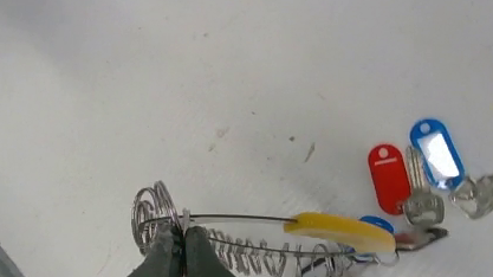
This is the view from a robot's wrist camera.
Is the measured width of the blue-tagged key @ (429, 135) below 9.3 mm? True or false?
False
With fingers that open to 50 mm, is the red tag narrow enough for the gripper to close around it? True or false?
True
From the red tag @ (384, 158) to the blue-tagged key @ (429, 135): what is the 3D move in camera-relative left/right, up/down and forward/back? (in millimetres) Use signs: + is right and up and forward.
(26, 14, -8)
